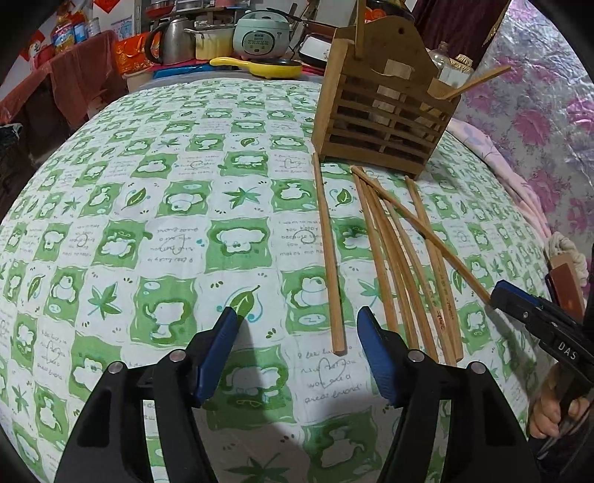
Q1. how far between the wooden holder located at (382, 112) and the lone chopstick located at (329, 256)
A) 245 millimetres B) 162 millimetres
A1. B

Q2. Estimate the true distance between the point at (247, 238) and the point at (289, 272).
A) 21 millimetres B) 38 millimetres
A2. B

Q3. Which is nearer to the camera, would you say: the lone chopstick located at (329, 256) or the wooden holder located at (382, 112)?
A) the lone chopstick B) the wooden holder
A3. A

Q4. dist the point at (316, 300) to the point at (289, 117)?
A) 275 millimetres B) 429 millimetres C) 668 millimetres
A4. A

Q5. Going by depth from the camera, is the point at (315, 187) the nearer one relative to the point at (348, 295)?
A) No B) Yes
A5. A

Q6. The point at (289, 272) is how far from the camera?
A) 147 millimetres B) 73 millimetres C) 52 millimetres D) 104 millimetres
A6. A

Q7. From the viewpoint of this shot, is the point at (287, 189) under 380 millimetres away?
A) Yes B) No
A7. A

